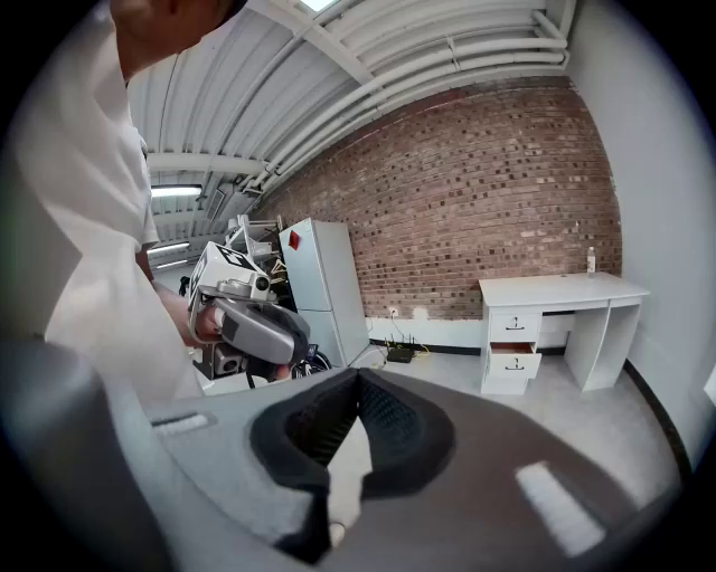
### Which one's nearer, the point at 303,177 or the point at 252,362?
For the point at 303,177 versus the point at 252,362, closer to the camera is the point at 252,362.

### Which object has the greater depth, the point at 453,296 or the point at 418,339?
Between the point at 453,296 and the point at 418,339, the one lying at greater depth is the point at 418,339.

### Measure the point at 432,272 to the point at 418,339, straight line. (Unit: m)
The segment joining the point at 432,272 and the point at 418,339 has a length of 0.74 meters.

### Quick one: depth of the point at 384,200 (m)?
Seen from the camera, the point at 384,200 lies at a depth of 1.61 meters.

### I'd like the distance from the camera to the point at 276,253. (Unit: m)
The distance between the camera and the point at 276,253 comes out to 2.43 meters.

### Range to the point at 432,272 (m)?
The distance from the camera to the point at 432,272 is 1.54 meters.

